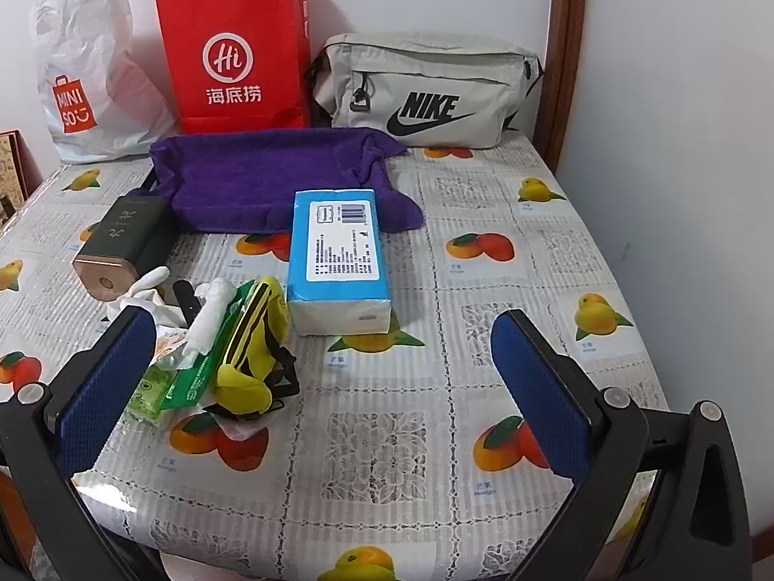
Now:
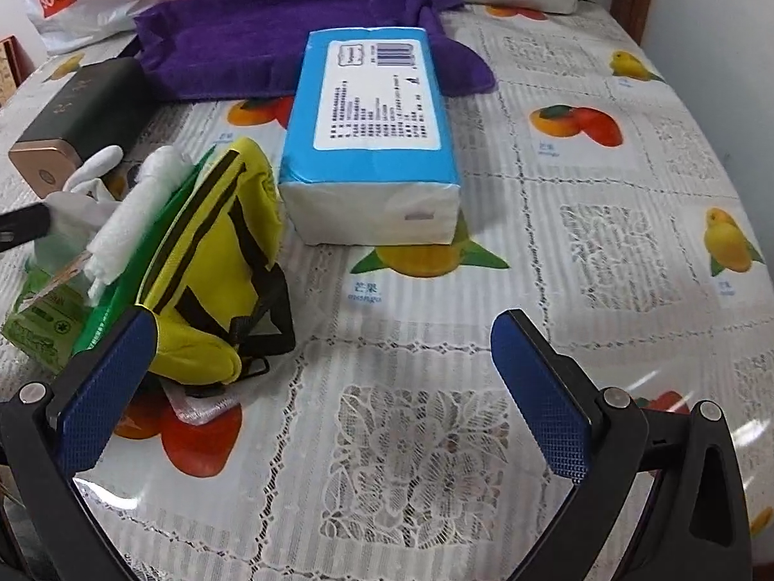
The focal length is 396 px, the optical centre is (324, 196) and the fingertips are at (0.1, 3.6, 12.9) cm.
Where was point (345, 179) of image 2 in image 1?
[325, 298]
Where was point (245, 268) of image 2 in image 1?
[266, 348]
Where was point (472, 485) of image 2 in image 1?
[407, 463]
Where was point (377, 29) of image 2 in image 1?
[341, 191]
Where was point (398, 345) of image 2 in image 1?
[358, 390]
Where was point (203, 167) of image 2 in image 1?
[248, 292]
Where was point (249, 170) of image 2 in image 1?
[272, 294]
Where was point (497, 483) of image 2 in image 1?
[423, 463]
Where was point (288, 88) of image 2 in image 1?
[279, 229]
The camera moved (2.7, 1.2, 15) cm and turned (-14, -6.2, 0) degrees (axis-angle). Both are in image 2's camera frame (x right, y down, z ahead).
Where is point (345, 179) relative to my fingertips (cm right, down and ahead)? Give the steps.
Match in image 1: (325, 298)
Lens distortion: small
Corrected for the turn = (325, 298) rotated by (14, 6.2, 0) degrees = (368, 199)
Parallax in x = 368 - 345 = 23 px
Pixels from centre = 368 - 324 = 44 px
Depth = (focal length × move right - pixels from centre × move ahead) / parallax = (396 × 2.7 - 44 × 15) / 23 = (1069.2 - 660) / 23 = 409.2 / 23 = 17.8 cm
Right of the camera = (x - centre x) × depth / focal length = (345 - 324) × 17.8 / 396 = 0.9 cm
Down from the camera = (y - centre y) × depth / focal length = (179 - 196) × 17.8 / 396 = -0.8 cm
Offset = (right, down, depth) - fingertips = (0.9, -0.8, 17.8) - (0.1, 3.6, 12.9) = (0.8, -4.4, 4.9) cm
Is that point where the fingertips would close? no
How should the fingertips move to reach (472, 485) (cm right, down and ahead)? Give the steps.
Match in image 1: (407, 463)
Lens distortion: noticeable, but triangulation still works here
Corrected for the turn = (407, 463) rotated by (14, 6.2, 0) degrees = (440, 345)
Parallax in y = 345 - 485 = -140 px
Pixels from centre = 345 - 196 = 149 px
Depth = (focal length × move down - pixels from centre × move ahead) / parallax = (396 × 1.2 - 149 × 15) / (-140) = (475.2 - 2235) / (-140) = -1759.8 / (-140) = 12.6 cm
Right of the camera ≈ 6.3 cm
Down from the camera ≈ 12.2 cm
Offset = (right, down, depth) - fingertips = (6.3, 12.2, 12.6) - (0.1, 3.6, 12.9) = (6.2, 8.6, -0.3) cm
Is that point where the fingertips would close? no
